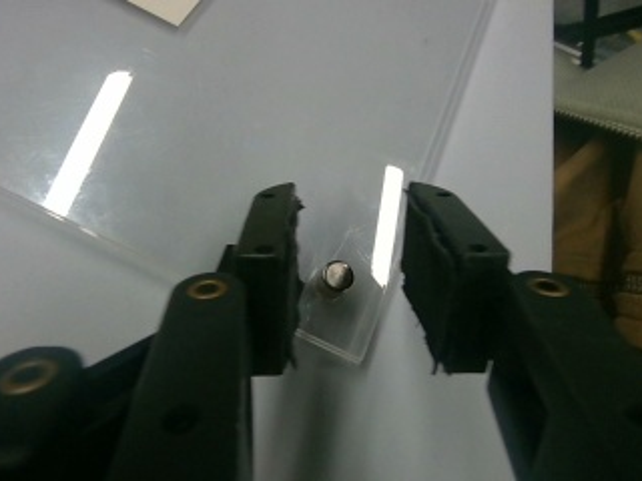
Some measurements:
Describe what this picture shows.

Two black gripper fingers are open around a small round metal piece at the corner of a clear sheet on a white surface.

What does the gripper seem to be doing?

Lining up to grasp a small metal piece

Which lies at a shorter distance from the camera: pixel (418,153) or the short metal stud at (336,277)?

short metal stud at (336,277)

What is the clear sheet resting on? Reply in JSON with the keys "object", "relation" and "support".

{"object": "clear sheet", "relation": "on", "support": "white surface"}

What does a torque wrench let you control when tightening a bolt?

How much turning force is applied

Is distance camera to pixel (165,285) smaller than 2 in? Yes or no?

No.

